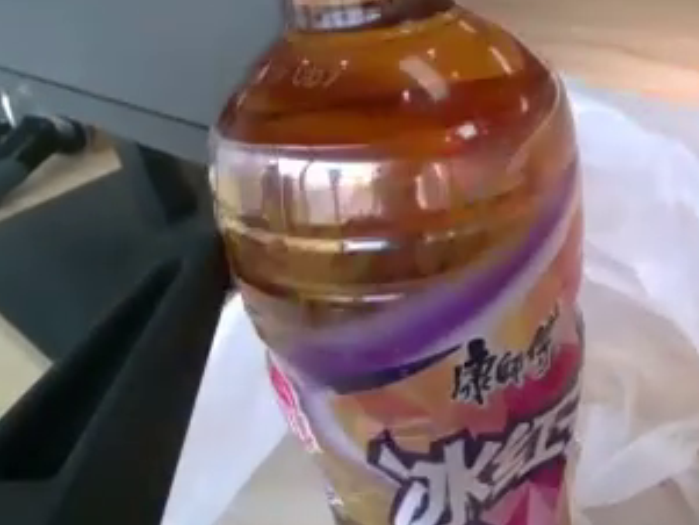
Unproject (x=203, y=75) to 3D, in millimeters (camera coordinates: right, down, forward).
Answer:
(-52, -68, 289)

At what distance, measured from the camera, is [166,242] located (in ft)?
1.431

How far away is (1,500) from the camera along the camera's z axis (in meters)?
0.076

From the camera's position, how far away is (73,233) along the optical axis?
46.2 cm

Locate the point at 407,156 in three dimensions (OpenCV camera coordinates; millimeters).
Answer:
(8, -14, 98)

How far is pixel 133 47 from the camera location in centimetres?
32.8

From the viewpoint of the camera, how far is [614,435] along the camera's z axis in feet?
0.741

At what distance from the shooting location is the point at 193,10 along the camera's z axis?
0.283m

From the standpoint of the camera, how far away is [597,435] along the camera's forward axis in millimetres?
230

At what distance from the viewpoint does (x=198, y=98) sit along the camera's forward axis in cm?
29.8

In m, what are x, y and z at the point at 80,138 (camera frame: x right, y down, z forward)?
(-0.202, -0.094, 0.616)

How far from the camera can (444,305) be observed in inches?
4.14
